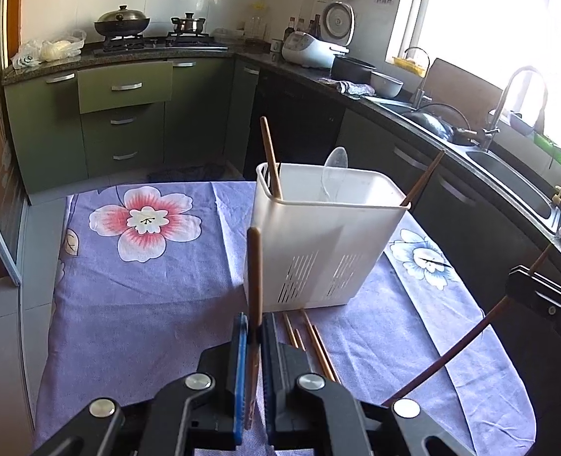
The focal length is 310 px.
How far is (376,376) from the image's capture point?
0.294 meters

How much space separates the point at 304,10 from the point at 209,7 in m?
0.659

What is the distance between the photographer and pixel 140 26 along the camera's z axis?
1266 millimetres

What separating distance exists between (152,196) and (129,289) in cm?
19.0

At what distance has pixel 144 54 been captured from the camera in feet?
3.974

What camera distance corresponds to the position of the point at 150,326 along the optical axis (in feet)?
0.937

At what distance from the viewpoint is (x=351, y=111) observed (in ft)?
3.281

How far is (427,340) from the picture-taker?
345 mm

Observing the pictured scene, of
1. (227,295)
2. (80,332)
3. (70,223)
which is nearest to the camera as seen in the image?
(80,332)

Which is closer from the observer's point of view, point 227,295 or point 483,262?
point 227,295

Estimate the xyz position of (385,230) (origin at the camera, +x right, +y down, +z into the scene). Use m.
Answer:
(0.102, 0.001, 0.281)

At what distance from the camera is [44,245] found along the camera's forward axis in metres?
1.154

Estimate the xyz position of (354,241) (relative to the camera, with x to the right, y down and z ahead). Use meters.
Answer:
(0.069, 0.012, 0.281)

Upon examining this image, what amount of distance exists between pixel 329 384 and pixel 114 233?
38.8cm

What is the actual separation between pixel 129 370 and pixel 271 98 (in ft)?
4.411

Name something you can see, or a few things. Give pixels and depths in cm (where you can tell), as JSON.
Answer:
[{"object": "purple floral tablecloth", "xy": [155, 300], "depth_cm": 31.1}, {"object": "sink", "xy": [512, 181]}, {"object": "white utensil holder", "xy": [324, 251], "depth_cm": 28.0}, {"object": "brown chopstick", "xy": [254, 271], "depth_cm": 10.8}]

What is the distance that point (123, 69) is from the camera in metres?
1.143
